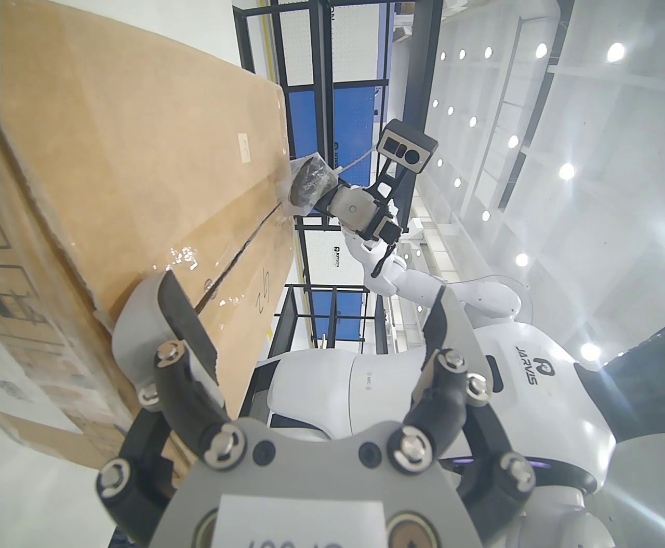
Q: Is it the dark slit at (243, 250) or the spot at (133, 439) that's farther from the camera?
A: Looks like the dark slit at (243, 250).
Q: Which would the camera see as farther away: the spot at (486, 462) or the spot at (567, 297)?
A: The spot at (567, 297), it's more distant.
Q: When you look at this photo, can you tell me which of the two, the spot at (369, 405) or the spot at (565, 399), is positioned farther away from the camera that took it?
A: I'd go with the spot at (369, 405).
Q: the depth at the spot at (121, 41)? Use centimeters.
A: 7.6 cm, roughly.
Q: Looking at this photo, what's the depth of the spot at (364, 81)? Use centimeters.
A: Roughly 236.1 cm.
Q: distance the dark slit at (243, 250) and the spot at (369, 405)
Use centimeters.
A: Estimated: 43.0 cm.
